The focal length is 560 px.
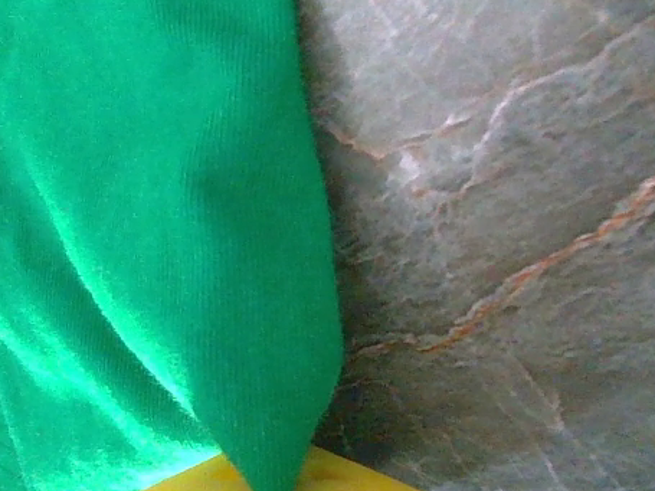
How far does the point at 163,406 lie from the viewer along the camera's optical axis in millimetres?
109

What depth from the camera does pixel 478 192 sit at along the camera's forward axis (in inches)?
2.89

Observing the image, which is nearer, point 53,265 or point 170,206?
point 170,206

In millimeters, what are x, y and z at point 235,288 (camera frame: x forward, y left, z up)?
(78, 13, -6)

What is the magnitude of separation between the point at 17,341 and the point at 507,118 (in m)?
0.115

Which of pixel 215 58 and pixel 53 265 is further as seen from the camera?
pixel 53 265

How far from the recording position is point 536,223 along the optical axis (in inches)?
2.82

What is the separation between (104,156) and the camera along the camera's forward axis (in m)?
0.093

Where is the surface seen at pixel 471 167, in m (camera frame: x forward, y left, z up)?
(0.073, -0.018, 0.010)

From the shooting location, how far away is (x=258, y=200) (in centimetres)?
7.9

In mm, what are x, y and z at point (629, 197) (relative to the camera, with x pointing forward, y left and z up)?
(65, -34, 5)

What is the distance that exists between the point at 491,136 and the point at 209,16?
41mm

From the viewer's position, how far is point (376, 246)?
84mm

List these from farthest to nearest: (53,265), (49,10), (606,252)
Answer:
(53,265), (49,10), (606,252)

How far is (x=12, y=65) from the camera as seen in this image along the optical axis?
0.101m

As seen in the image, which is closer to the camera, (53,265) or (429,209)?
(429,209)

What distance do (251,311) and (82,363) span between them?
0.184ft

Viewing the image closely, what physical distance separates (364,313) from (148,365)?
36 millimetres

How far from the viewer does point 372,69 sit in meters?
0.074

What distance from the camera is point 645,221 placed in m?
0.066

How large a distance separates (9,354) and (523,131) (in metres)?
0.132

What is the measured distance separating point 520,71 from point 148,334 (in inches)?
2.48

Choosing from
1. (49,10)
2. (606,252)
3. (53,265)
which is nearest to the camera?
(606,252)
